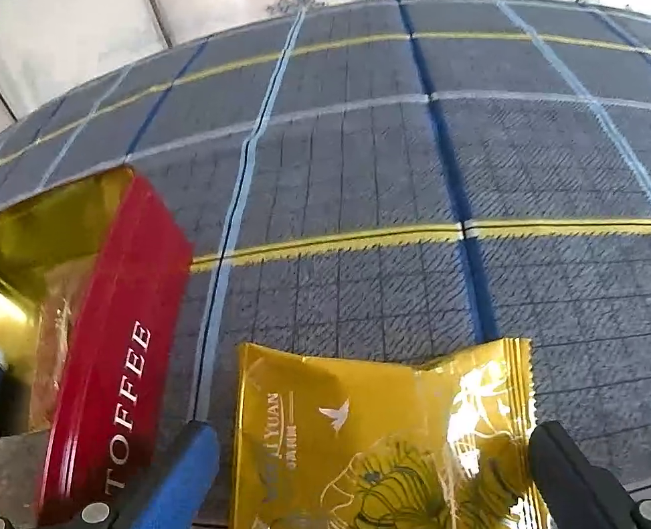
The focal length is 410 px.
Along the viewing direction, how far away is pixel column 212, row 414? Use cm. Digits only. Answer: 13.5
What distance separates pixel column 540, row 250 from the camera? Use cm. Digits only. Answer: 14.7
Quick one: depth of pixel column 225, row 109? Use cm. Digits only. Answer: 26.9
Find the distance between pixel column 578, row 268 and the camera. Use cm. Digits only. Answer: 13.8
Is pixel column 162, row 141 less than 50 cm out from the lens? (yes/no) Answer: Yes.
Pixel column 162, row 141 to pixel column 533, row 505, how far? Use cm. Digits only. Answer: 28.7
